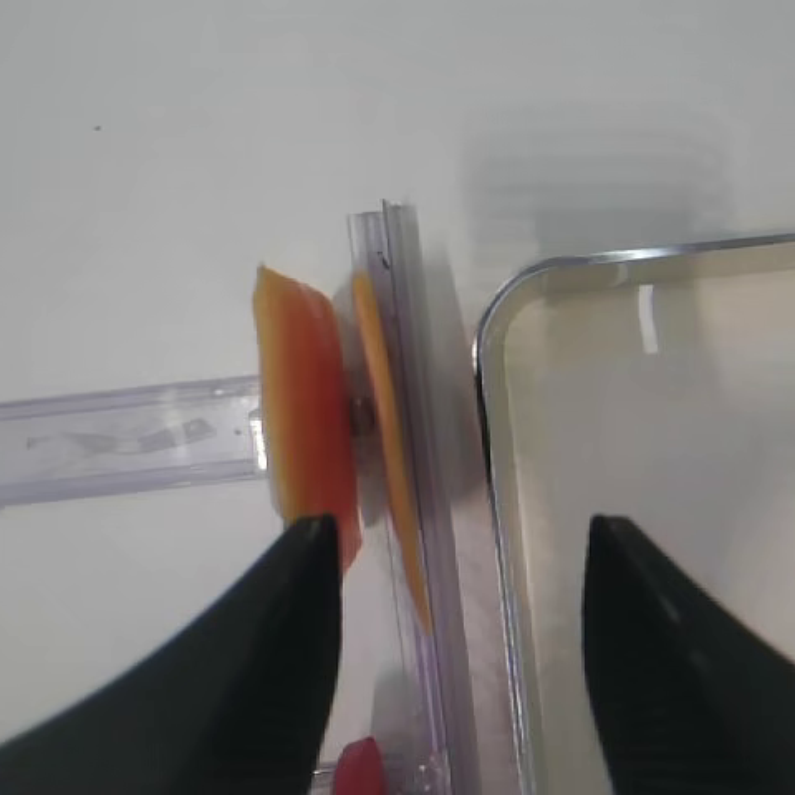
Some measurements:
Ignoring left-right and up-down, how far ahead of the fingers along the gripper's pointing direction is the tray at (770, 398), in metres?

Something like 0.149 m.

Sideways, where's the tray at (770, 398) compared to the fingertips, in metres?

Best guess: 0.107 m right.

